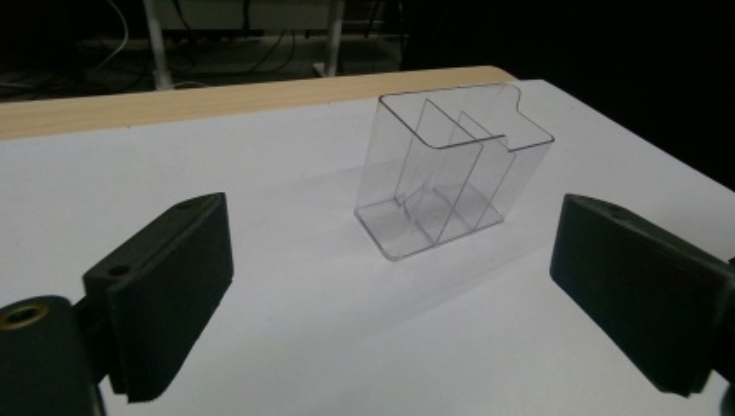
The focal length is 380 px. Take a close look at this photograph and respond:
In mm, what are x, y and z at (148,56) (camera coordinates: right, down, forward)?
(-1020, -707, 1736)

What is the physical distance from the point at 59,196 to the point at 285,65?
1794 mm

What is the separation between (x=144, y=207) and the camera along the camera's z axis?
272 millimetres

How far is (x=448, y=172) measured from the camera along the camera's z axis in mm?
230

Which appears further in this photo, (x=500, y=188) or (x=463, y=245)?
(x=463, y=245)

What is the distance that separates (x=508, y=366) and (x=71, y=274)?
0.272 m

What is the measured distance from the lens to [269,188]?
0.310 metres

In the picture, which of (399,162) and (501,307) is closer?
(399,162)

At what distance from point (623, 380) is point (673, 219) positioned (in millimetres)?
233

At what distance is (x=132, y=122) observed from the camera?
1.220 ft

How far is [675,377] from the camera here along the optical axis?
0.068m

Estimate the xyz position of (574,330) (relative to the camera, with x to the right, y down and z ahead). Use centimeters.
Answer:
(14.4, 8.5, 26.1)

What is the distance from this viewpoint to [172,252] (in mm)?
72

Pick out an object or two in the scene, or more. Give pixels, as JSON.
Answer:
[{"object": "clear organizer", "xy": [451, 163]}]

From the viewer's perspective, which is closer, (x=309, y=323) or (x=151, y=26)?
(x=309, y=323)

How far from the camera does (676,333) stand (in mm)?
68

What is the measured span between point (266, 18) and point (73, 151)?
1.439 meters

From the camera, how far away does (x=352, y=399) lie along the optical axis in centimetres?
20.2
